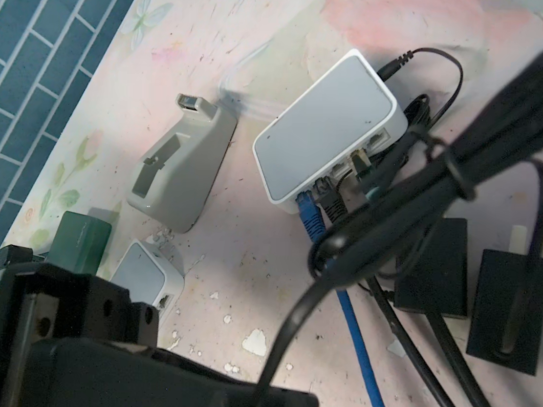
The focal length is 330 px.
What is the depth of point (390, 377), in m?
0.20
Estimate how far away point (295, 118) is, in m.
0.25
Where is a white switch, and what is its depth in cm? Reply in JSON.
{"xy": [323, 126], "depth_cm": 23.3}
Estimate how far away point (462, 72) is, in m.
0.22
